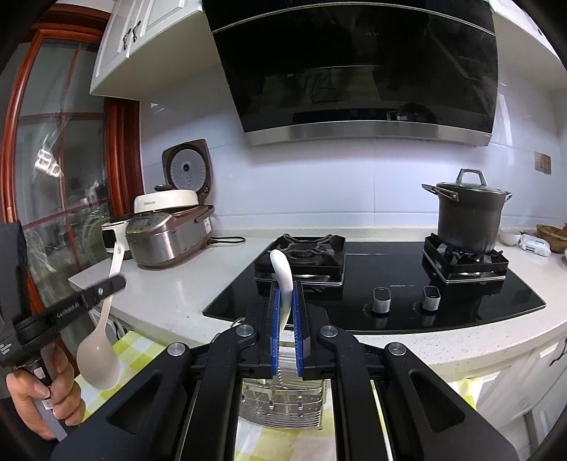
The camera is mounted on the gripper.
ok so the black hood seen at x=354, y=67 and the dark pot seen at x=468, y=220, which one is further away from the camera in this shot
Answer: black hood
ok so the rice cooker seen at x=167, y=234 and the black cooktop seen at x=354, y=301, which one is further away from the camera in this shot
Answer: rice cooker
ok so pixel x=354, y=111 and the bench seen at x=170, y=301, which one is further away from the camera in this shot
Answer: pixel x=354, y=111
ok so pixel x=205, y=342 and the yellow checked cloth seen at x=135, y=348, which one is further away from the camera in this shot
Answer: yellow checked cloth seen at x=135, y=348
ok so pixel x=414, y=88 and pixel x=223, y=116, which one is further away from the camera in this shot
Answer: pixel x=223, y=116
